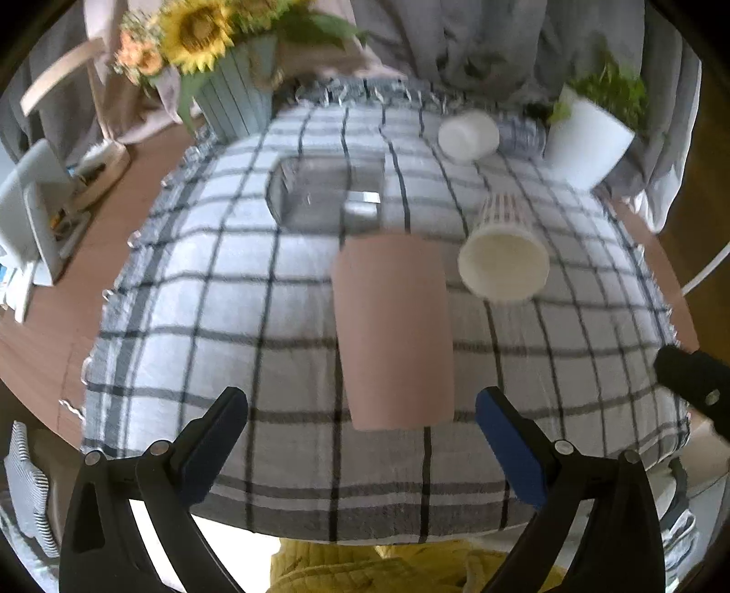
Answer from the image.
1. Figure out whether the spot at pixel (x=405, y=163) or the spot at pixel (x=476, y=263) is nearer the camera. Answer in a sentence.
The spot at pixel (x=476, y=263) is nearer the lens.
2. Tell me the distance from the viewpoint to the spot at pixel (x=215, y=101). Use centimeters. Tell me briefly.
Roughly 26.0 cm.
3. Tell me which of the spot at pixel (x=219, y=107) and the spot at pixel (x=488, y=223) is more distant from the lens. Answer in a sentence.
It's the spot at pixel (x=219, y=107).
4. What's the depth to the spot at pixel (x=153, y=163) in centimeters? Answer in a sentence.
It's 33.1 cm away.
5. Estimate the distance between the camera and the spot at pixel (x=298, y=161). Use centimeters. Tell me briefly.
About 20.4 cm.
